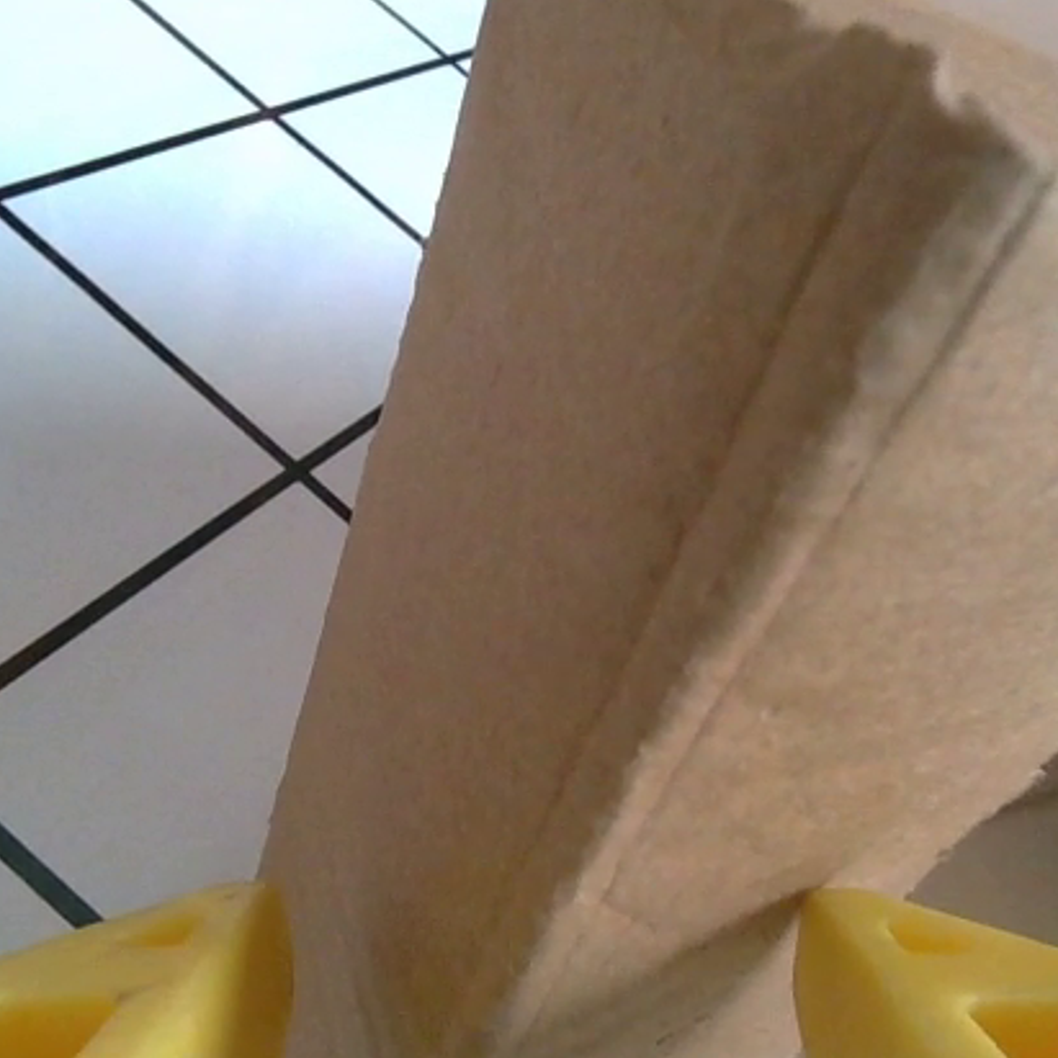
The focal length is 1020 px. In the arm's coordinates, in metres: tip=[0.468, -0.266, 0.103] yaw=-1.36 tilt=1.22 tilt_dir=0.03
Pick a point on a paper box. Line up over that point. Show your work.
Paper box: at (740, 505)
Going straight down, the gripper lands at: (543, 935)
Offset right in the picture ~ -0.014 m (measured parallel to the ground, though from here the point appears right of the landing spot)
Offset up in the picture ~ 0.002 m
Picture right, in the arm's axes = (cos(yaw), sin(yaw)) = (cos(-1.36), sin(-1.36)) = (0.209, -0.978)
Picture up, in the arm's axes = (-sin(yaw), cos(yaw)) = (0.978, 0.209)
Move = offset right * picture right + offset up * picture up = -0.014 * (0.209, -0.978) + 0.002 * (0.978, 0.209) = (-0.001, 0.014) m
New position = tip + move = (0.468, -0.266) + (-0.001, 0.014) = (0.467, -0.252) m
Distance to move = sqrt((-0.001)**2 + 0.014**2) = 0.014 m
Lined up to begin with (within 0.02 m)? 0.014 < 0.02, so yes
